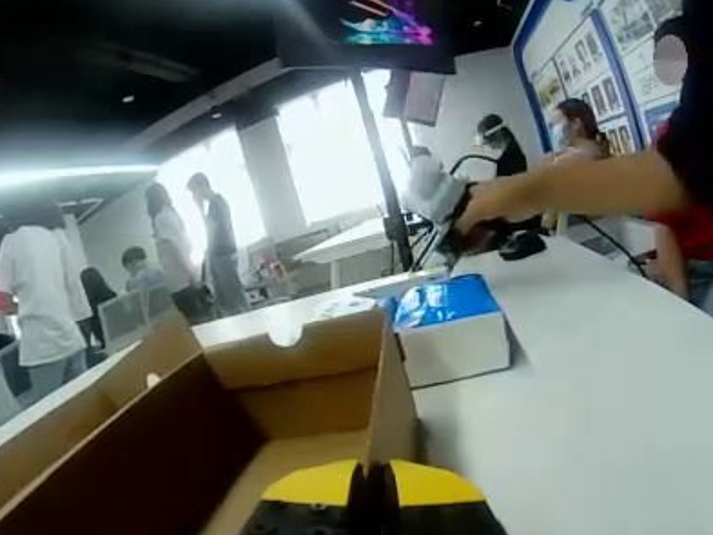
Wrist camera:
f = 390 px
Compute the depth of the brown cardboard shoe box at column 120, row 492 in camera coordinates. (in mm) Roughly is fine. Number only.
158
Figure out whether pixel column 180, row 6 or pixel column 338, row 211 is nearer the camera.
pixel column 180, row 6
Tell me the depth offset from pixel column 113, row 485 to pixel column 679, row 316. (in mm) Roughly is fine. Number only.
118
